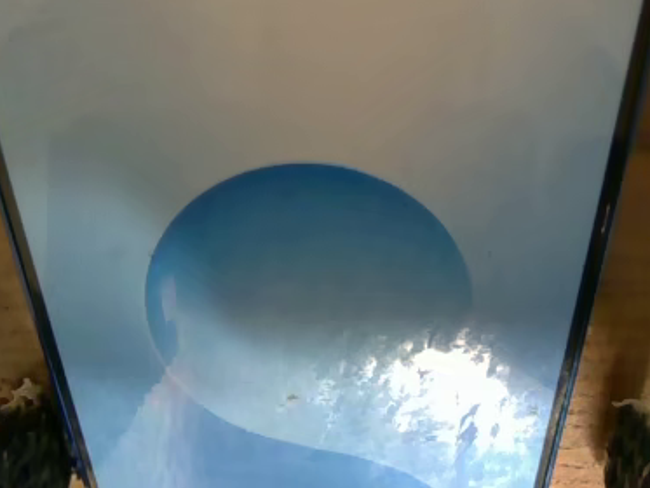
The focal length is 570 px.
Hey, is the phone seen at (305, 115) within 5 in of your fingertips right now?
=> Yep.
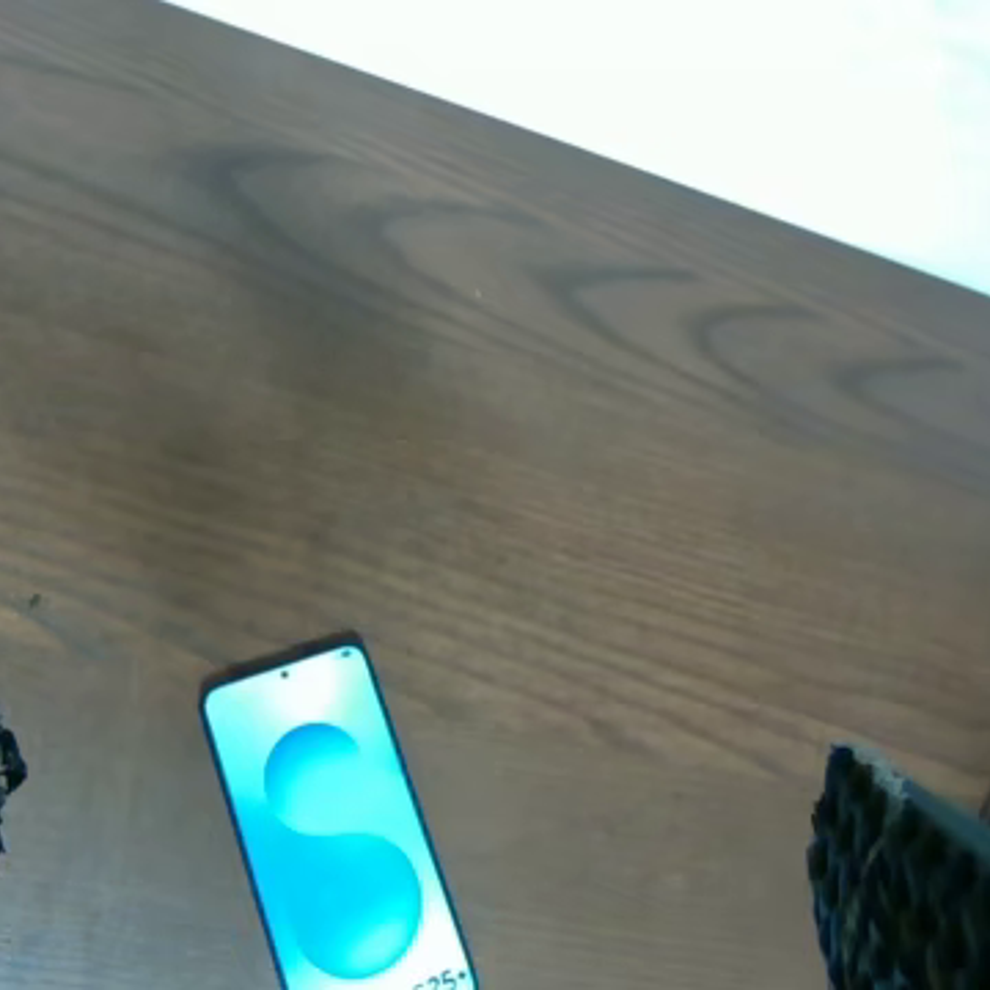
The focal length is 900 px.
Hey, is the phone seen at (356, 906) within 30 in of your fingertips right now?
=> Yep.
